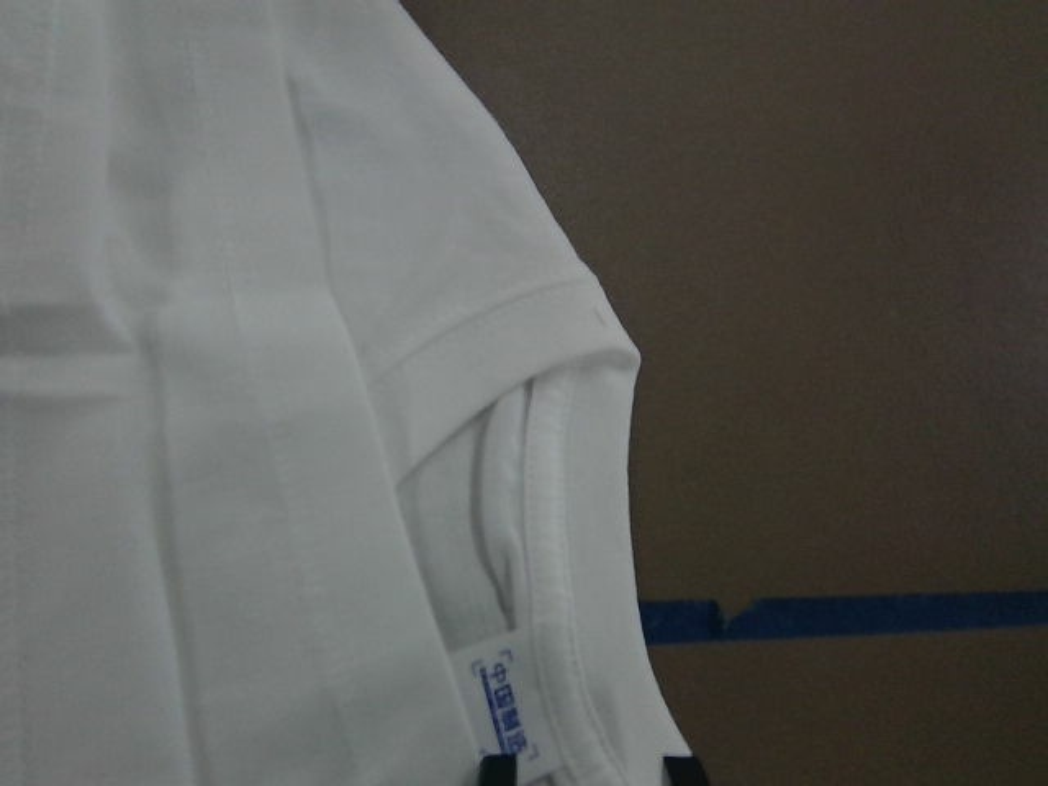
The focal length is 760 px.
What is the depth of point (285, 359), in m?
0.168
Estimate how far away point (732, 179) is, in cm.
23.4
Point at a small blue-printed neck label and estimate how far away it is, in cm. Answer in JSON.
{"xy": [496, 675], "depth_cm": 16.0}
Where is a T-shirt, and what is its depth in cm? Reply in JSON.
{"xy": [318, 367], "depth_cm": 17.0}
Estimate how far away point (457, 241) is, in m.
0.190
